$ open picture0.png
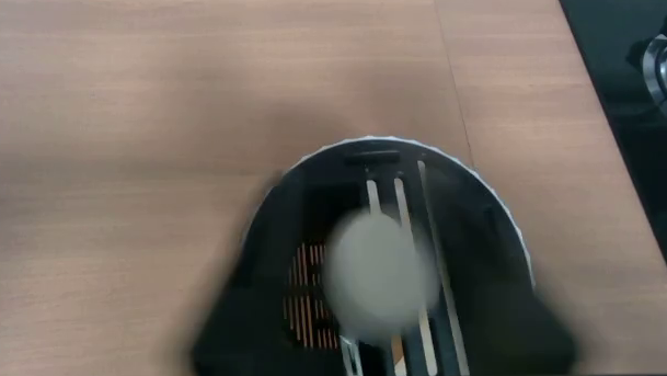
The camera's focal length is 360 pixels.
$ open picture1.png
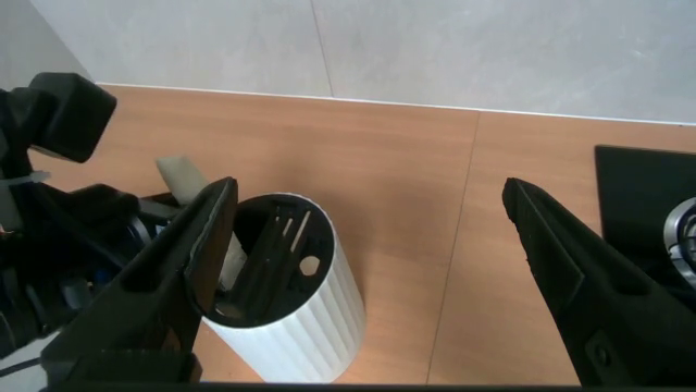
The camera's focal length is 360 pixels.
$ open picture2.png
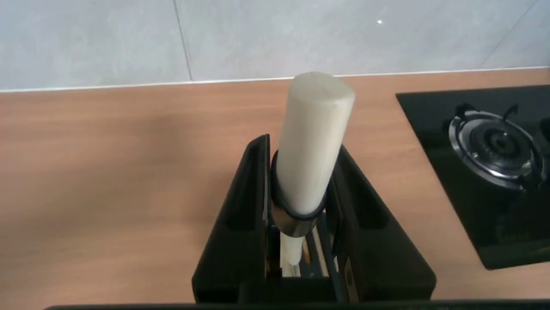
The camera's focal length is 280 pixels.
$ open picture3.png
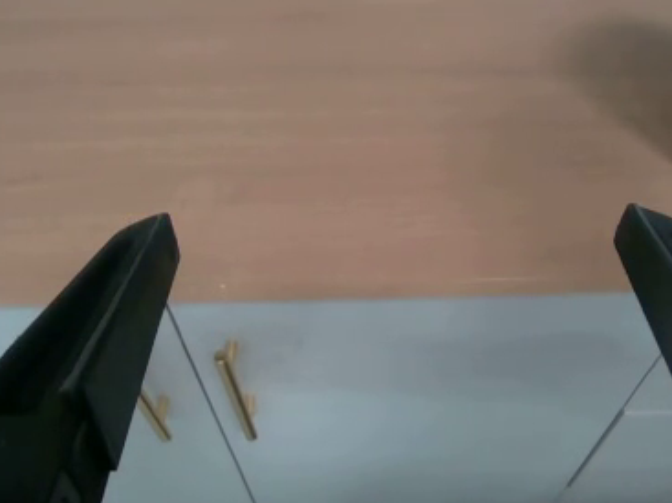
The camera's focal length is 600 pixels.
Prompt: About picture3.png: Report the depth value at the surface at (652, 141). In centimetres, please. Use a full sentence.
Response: The scene depth at the surface at (652, 141) is 49.8 centimetres.

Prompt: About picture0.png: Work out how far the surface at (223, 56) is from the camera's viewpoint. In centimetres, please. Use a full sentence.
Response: The camera sees the surface at (223, 56) at a depth of 46.5 centimetres.

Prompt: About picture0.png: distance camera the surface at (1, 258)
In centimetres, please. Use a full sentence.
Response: Seen from the camera, the surface at (1, 258) lies at a depth of 34.3 centimetres.

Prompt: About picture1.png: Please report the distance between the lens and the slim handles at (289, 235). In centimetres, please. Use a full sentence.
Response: The estimated depth of the slim handles at (289, 235) from the camera is 35.6 centimetres.

